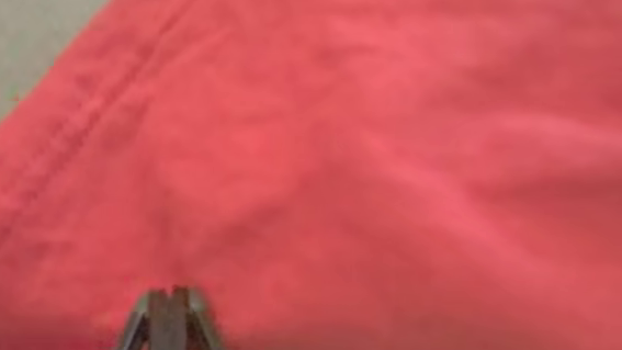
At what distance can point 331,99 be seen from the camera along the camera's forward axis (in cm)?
11.4

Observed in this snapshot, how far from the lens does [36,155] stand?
0.107 metres

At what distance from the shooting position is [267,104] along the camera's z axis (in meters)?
0.114

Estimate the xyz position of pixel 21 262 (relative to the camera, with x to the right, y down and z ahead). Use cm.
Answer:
(-5.8, 1.8, 10.0)

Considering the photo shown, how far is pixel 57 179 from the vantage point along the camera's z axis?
0.107m

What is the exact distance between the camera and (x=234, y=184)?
0.108m

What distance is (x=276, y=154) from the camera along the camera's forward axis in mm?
110

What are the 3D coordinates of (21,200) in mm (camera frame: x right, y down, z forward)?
(-59, 5, 103)

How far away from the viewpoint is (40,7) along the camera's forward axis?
0.659 feet

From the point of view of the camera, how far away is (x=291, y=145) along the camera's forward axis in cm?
11.1

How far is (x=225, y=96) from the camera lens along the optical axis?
0.117 metres

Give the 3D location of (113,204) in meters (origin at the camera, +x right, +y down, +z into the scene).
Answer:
(-0.040, 0.006, 0.107)
